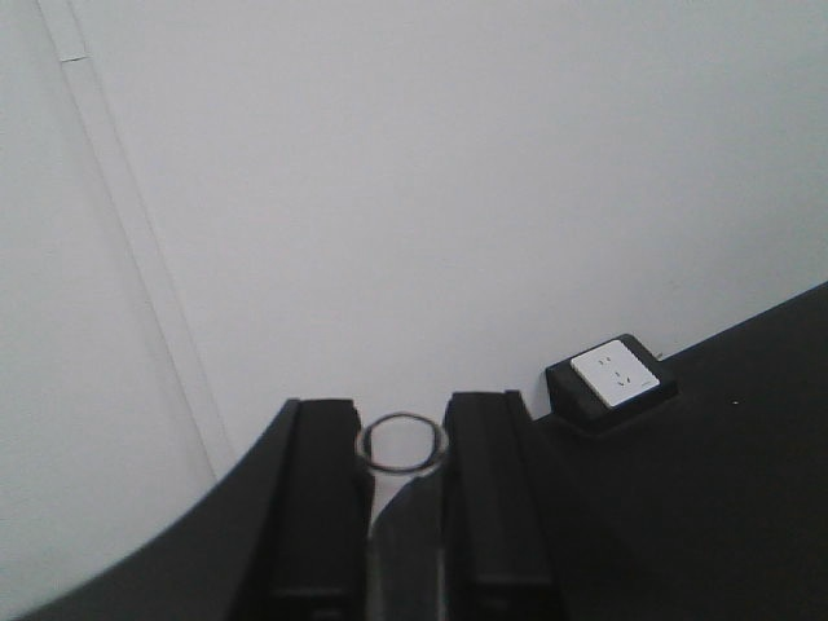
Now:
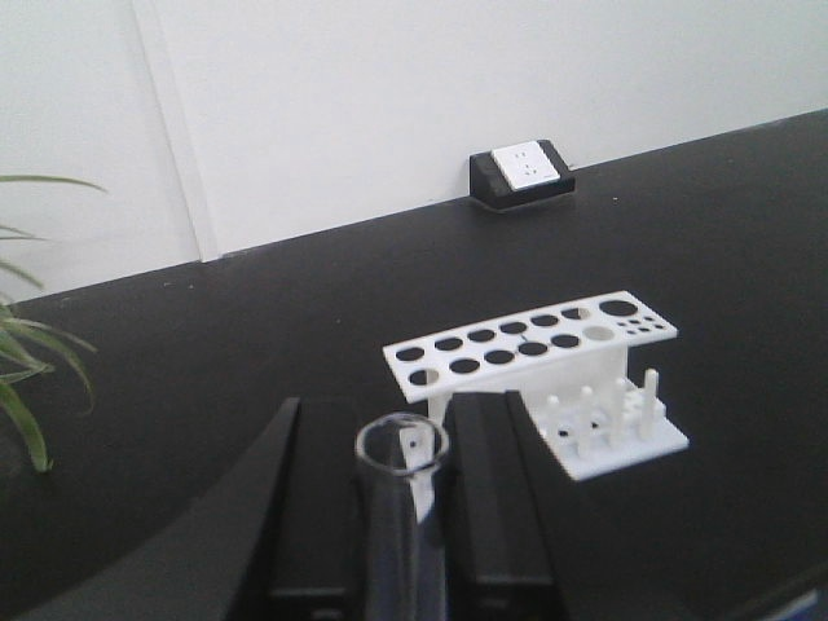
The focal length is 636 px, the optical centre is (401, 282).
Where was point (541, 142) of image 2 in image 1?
[623, 339]
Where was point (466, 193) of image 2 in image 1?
[547, 411]
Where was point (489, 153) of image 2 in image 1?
[568, 363]
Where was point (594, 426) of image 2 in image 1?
out of view
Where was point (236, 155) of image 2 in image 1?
hidden
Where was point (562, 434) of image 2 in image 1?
out of view
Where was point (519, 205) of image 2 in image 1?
[618, 424]
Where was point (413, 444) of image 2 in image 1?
moved
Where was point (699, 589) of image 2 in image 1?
out of view
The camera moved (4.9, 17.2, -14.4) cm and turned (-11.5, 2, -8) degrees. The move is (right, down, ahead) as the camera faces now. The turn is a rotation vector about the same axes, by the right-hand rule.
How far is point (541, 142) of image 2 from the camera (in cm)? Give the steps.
Match in image 1: (623, 339)
Lens distortion: small
Without the rotation = (623, 339) rotated by (11.5, -2, 8) degrees = (597, 240)
Disparity in y = 240 - 142 = 98 px
Pixels from centre = 240 - 282 = -42 px
Depth = (focal length * move down - pixels from centre * move ahead) / disparity = (636 * 17.2 - (-42) * (-14.4)) / 98 = (10939.2 - 604.8) / 98 = 10334.4 / 98 = 105.5 cm
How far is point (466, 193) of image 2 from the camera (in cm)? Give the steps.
Match in image 1: (547, 411)
Lens distortion: small
Without the rotation = (547, 411) rotated by (11.5, -2, 8) degrees = (511, 298)
Disparity in y = 298 - 193 = 105 px
Pixels from centre = 298 - 282 = 16 px
Depth = (focal length * move down - pixels from centre * move ahead) / disparity = (636 * 17.2 - 16 * (-14.4)) / 105 = (10939.2 - (-230.4)) / 105 = 11169.6 / 105 = 106.4 cm
